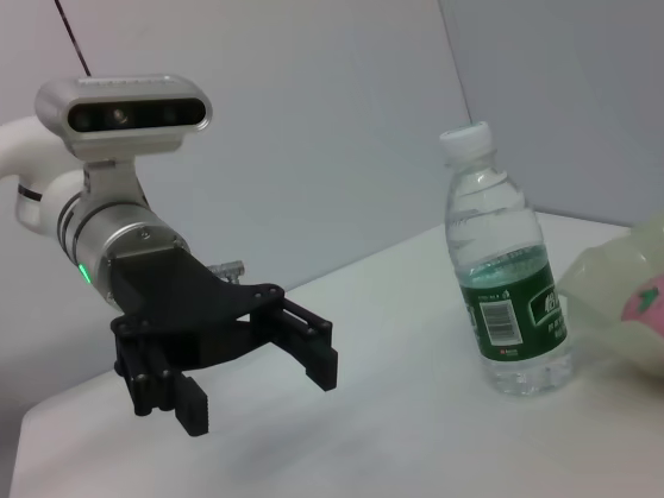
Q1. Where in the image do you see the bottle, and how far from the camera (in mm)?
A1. (507,282), 445 millimeters

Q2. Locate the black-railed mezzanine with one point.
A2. no black-railed mezzanine in view

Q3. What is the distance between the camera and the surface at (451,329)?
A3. 613 millimeters

